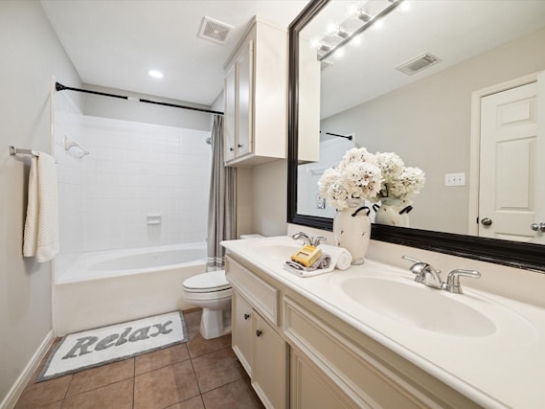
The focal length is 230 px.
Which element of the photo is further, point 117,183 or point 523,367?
point 117,183

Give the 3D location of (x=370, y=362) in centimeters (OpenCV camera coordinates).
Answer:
(23, 38, 55)

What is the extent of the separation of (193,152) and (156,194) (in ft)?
2.46

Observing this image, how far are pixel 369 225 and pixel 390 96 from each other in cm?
61

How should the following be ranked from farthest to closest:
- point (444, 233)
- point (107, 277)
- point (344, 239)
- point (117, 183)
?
point (117, 183) → point (107, 277) → point (344, 239) → point (444, 233)

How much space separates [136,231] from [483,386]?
324 cm

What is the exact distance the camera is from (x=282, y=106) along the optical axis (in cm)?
174

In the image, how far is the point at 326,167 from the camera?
57.8 inches

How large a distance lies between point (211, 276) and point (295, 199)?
1037 mm

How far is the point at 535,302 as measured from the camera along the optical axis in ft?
2.09

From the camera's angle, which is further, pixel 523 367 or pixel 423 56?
pixel 423 56

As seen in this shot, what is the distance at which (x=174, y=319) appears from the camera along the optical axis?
2.09 metres

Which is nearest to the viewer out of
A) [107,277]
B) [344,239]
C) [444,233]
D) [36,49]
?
[444,233]

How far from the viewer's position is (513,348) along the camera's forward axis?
0.47 m

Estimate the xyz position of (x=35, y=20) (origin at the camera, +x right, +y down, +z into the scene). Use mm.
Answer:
(-1552, -1204, 1498)

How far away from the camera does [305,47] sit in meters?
1.61

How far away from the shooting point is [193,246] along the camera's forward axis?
3.08 metres

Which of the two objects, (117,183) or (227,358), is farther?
(117,183)

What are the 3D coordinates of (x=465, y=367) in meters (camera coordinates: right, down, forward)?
(0.34, 0.29, 0.41)

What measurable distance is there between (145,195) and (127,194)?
0.19 metres

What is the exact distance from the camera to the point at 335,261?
3.08 ft

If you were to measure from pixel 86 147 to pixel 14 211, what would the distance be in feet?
5.46

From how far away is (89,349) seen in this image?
1.68 m
